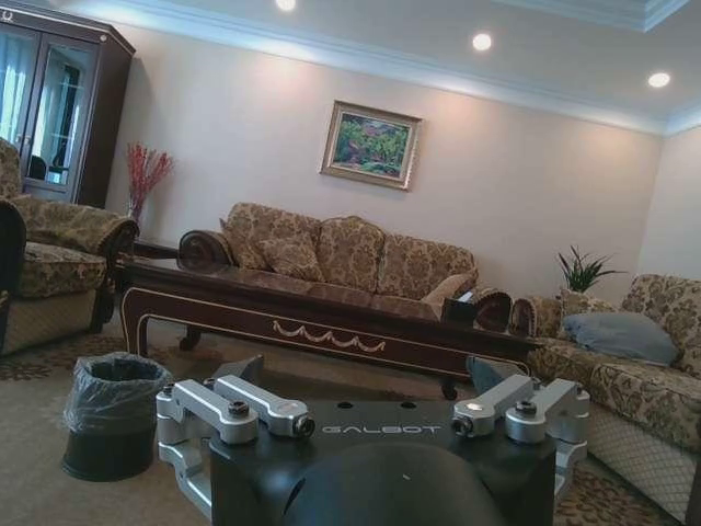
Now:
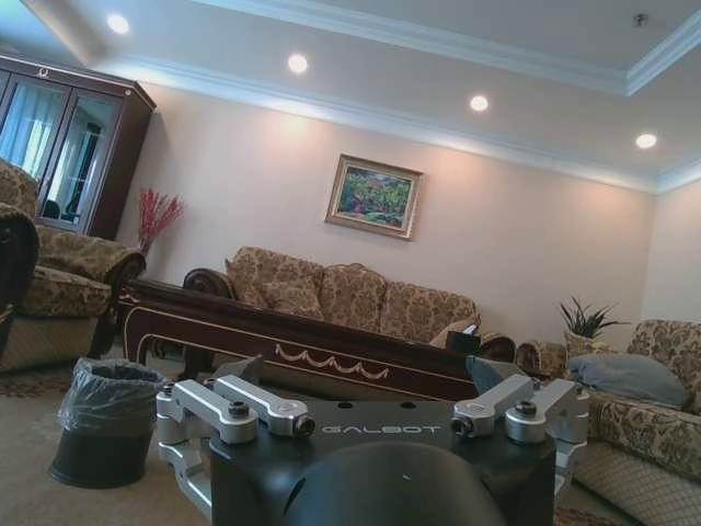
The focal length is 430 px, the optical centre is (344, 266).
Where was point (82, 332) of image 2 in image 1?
[82, 305]
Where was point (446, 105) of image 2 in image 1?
[446, 44]
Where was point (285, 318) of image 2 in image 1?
[281, 295]
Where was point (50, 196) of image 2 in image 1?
[34, 152]
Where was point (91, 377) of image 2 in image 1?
[91, 380]
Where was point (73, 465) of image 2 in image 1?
[83, 461]
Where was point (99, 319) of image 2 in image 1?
[97, 290]
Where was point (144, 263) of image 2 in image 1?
[137, 229]
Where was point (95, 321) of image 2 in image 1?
[94, 293]
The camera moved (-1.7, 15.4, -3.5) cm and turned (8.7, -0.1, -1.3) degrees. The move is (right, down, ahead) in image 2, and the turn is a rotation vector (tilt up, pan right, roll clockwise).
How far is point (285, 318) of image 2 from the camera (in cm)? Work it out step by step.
Match in image 1: (281, 295)
Lens distortion: small
With the camera's turn undone = (281, 295) rotated by (-8.7, 0.1, 1.3) degrees = (279, 360)
Shift in y = 360 − 318 = 42 px
Pixels from centre = 360 − 266 = 94 px
Depth = (focal length × move down − pixels from centre × move ahead) / shift = (430 × 15.4 − 94 × (-3.5)) / 42 = (6622 − (-329)) / 42 = 6951 / 42 = 165.5 cm
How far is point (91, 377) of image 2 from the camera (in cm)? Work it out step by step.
Match in image 1: (91, 380)
Lens distortion: small
With the camera's turn undone = (91, 380) rotated by (-8.7, 0.1, 1.3) degrees = (75, 447)
Shift in y = 447 − 377 = 70 px
Pixels from centre = 447 − 266 = 181 px
Depth = (focal length × move down − pixels from centre × move ahead) / shift = (430 × 15.4 − 181 × (-3.5)) / 70 = (6622 − (-633.5)) / 70 = 7255.5 / 70 = 103.7 cm
